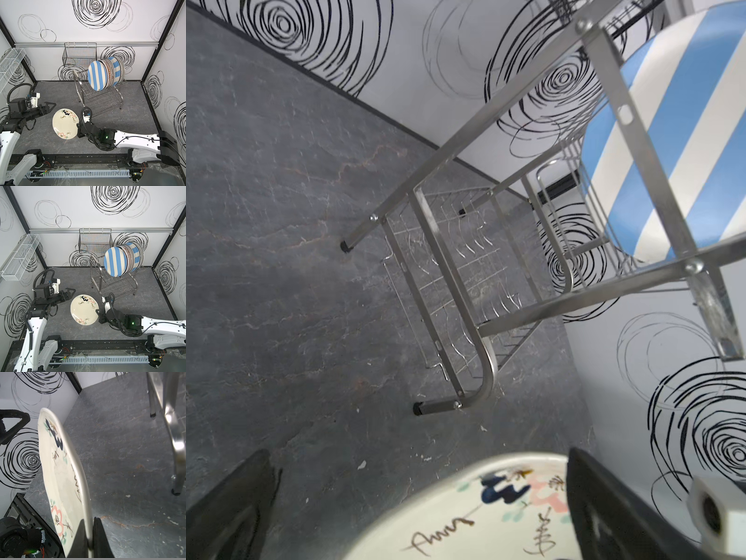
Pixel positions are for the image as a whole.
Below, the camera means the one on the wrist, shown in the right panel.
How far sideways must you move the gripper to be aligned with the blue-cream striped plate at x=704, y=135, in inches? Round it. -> 10 inches to the right
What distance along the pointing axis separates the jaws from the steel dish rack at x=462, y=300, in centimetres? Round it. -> approx. 21 centimetres
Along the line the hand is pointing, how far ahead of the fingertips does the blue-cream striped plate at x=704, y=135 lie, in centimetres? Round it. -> approx. 24 centimetres
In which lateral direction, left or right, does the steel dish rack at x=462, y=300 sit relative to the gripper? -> right
